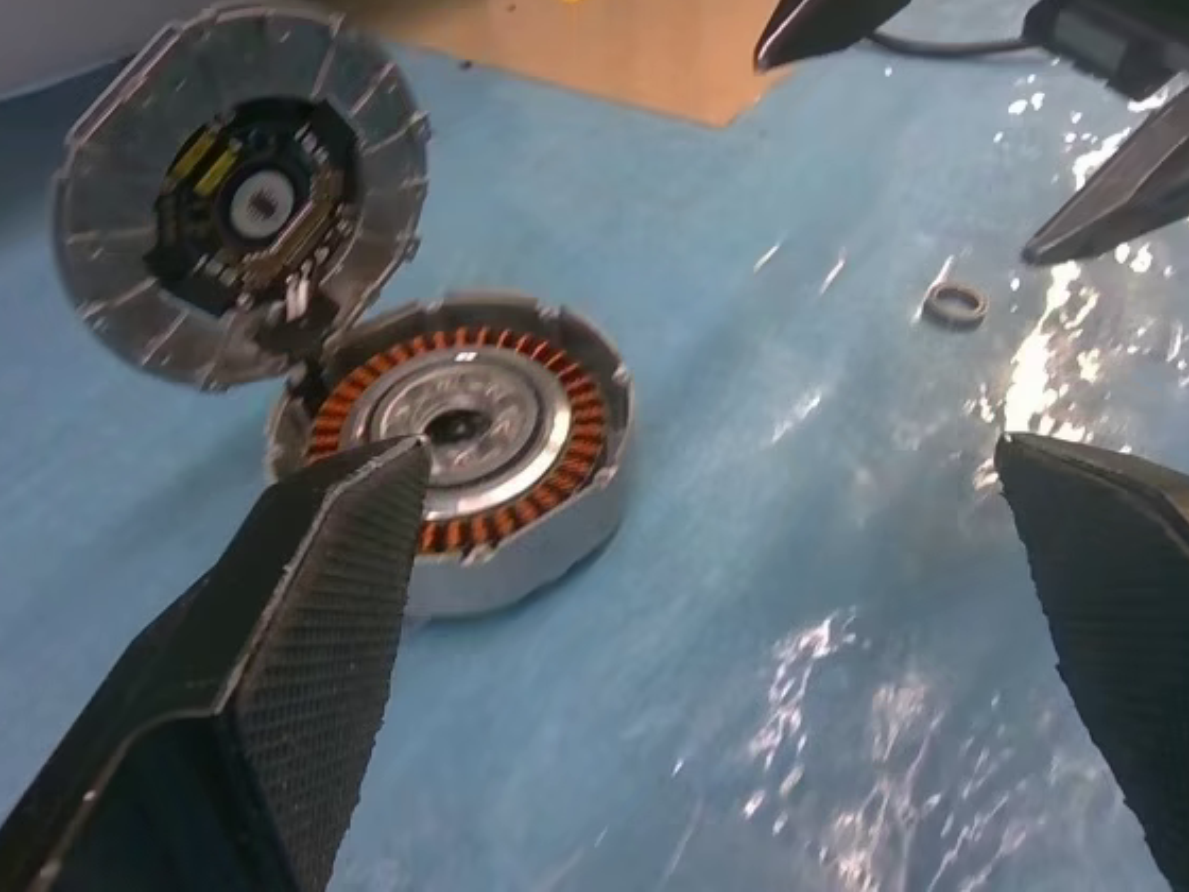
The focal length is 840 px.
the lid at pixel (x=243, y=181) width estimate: 9.0 cm
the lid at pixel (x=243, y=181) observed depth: 19.3 cm
